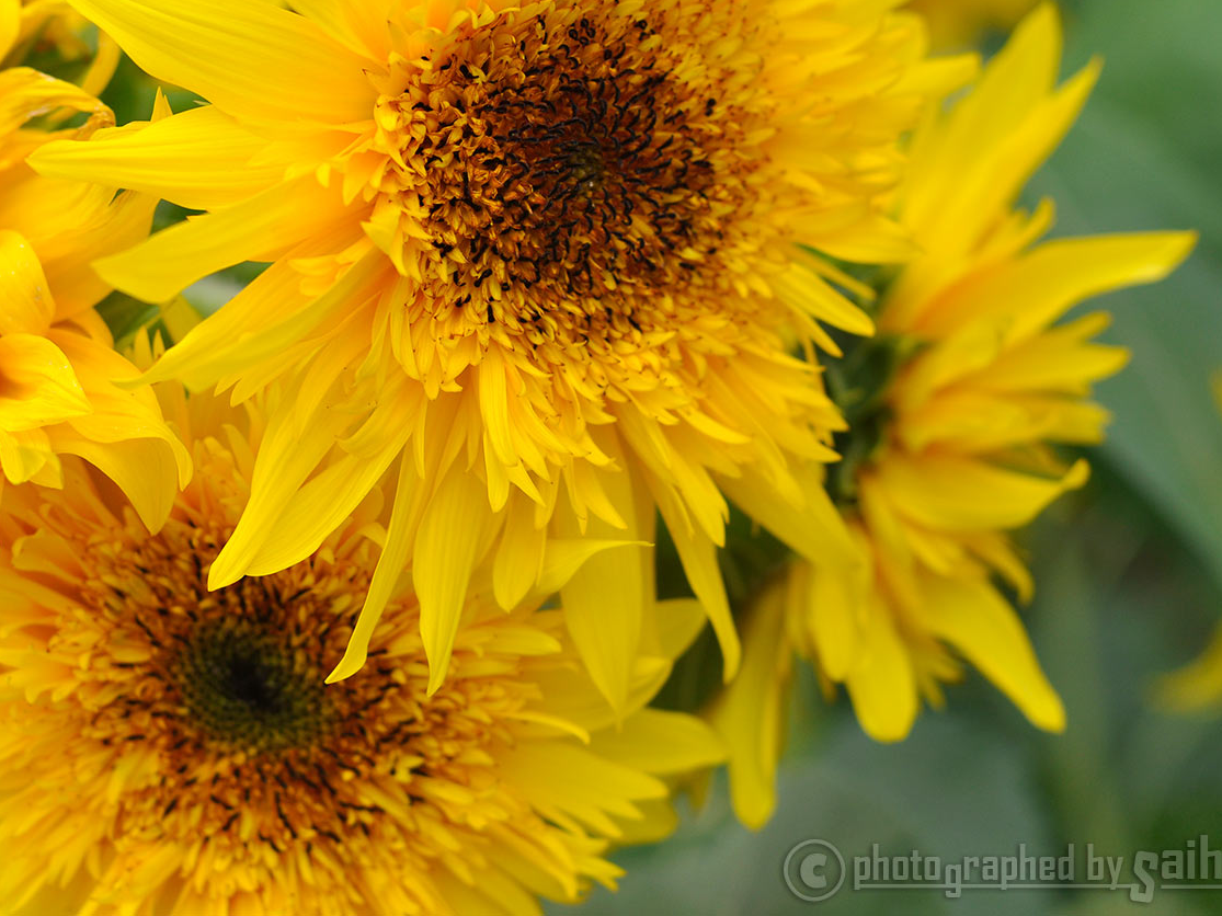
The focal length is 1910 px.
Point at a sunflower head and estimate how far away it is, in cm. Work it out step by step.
Location: (950, 428)
Endpoints: (761, 814), (1055, 14)
Size in pixels = sqrt((1055 - 761)^2 + (814 - 14)^2) = 852 px
Physical size: about 14.6 cm
Distance from the camera = focal length * physical size / size in pixels = 1910 * 14.6 / 852 = 32.7 cm
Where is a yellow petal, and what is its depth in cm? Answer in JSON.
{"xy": [225, 46], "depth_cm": 26.3}
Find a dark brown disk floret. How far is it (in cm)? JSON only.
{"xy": [568, 169], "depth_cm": 30.2}
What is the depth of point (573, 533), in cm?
28.9
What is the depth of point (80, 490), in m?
0.287
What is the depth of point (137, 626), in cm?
29.9
